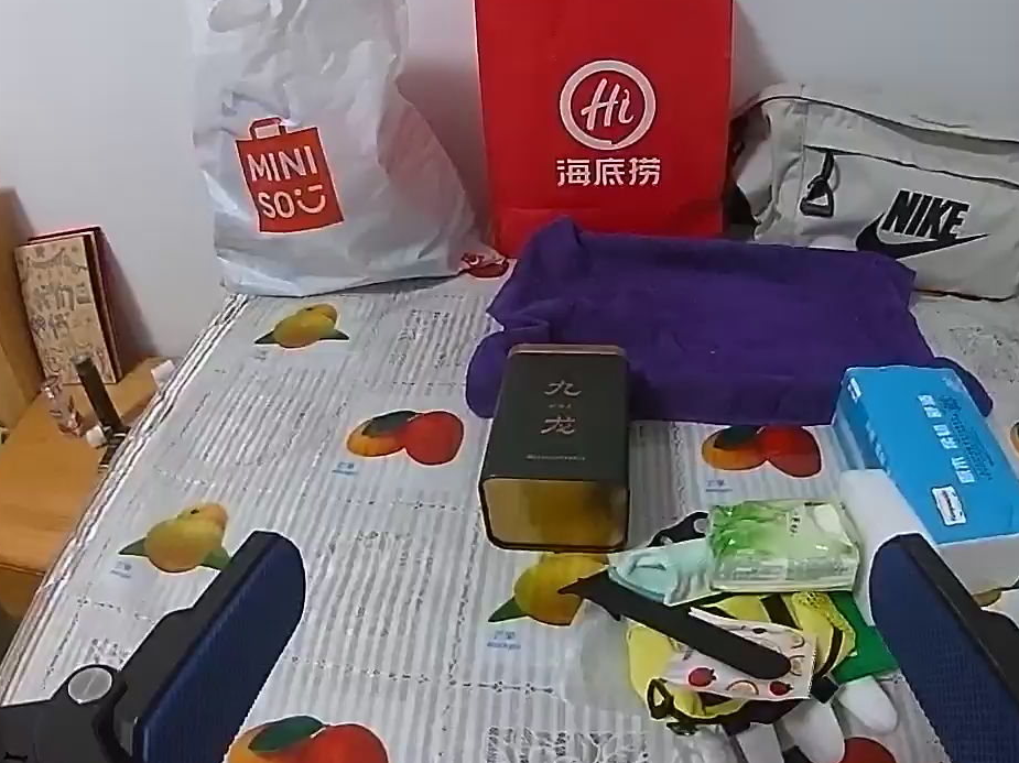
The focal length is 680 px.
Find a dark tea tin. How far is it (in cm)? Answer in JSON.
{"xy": [555, 449], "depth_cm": 36.2}
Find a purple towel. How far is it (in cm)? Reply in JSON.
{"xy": [711, 330], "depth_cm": 56.1}
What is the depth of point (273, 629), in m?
0.09
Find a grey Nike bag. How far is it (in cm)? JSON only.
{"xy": [898, 208], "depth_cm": 58.8}
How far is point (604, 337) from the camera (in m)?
0.53
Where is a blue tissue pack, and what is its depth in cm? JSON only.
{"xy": [936, 461], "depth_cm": 35.5}
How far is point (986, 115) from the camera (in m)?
0.66
